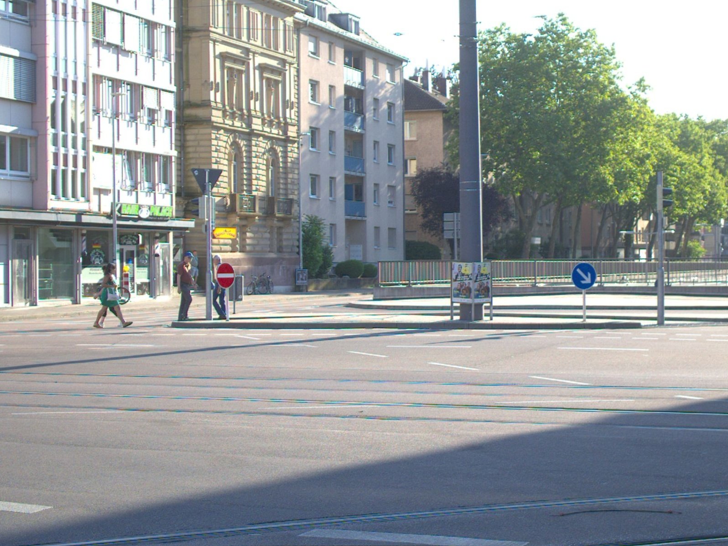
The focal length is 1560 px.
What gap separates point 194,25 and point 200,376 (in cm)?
5799

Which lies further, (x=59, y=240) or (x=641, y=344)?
(x=59, y=240)

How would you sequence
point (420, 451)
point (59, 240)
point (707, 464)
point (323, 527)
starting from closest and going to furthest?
point (323, 527) → point (707, 464) → point (420, 451) → point (59, 240)

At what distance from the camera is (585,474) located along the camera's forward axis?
36.5 ft

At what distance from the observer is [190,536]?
28.6ft

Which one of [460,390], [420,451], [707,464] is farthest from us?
[460,390]

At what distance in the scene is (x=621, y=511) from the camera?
31.5ft

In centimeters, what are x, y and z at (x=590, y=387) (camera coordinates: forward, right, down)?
(1913, 276, 138)

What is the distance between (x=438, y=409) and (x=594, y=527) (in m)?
7.40

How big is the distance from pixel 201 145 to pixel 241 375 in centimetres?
5689

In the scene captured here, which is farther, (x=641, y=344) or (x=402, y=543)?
(x=641, y=344)

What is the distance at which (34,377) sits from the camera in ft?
69.1

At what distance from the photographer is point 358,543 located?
332 inches

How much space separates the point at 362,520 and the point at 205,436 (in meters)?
4.35

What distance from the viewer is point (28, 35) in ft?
197

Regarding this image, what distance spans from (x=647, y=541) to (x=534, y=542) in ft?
2.00

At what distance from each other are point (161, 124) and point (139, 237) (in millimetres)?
5704

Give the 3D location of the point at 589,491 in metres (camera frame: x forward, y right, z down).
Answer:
(10.43, 1.50, 1.44)

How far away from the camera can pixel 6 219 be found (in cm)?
5715

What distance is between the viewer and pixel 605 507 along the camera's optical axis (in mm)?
9705

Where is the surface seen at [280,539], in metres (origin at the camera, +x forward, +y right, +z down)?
(8.64, -0.46, 1.46)

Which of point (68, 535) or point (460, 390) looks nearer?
point (68, 535)

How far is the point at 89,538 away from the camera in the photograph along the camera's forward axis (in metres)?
8.66
